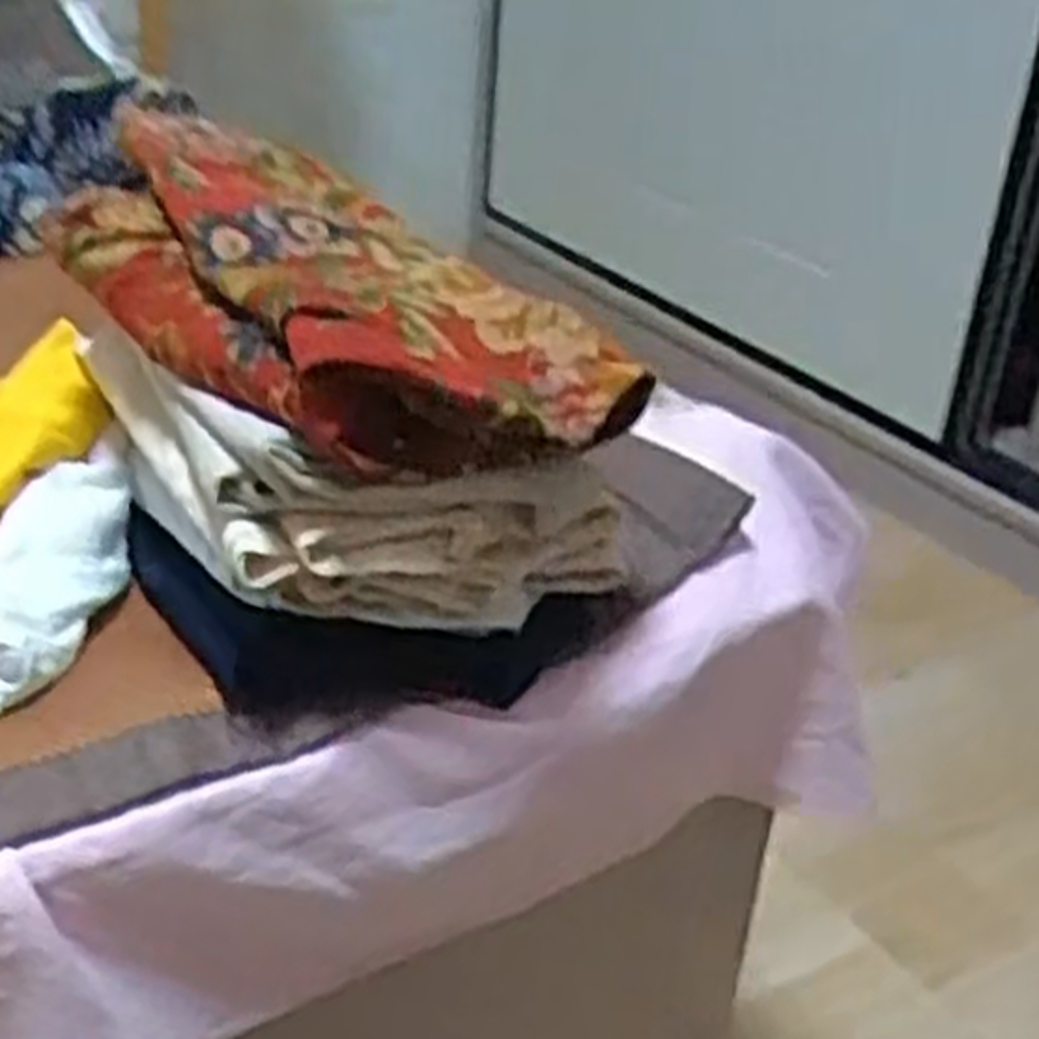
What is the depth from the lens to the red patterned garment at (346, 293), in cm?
69.1
